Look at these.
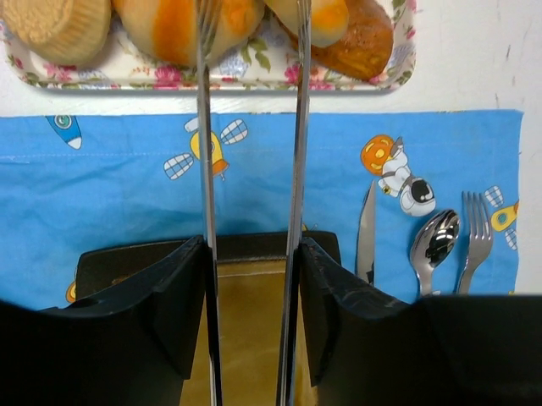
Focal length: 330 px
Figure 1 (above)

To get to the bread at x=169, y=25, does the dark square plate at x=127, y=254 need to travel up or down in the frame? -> up
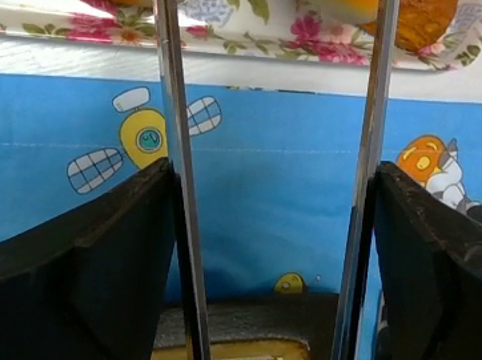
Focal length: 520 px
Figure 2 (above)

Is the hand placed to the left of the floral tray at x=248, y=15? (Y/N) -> N
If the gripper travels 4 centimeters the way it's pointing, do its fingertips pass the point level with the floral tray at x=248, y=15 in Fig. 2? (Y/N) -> N
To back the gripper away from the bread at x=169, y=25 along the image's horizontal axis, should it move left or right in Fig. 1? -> right
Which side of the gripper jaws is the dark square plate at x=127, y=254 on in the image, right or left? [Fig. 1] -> left
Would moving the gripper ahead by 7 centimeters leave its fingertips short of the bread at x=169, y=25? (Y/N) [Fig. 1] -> Y
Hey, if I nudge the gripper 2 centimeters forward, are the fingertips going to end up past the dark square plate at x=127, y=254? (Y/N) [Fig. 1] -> N
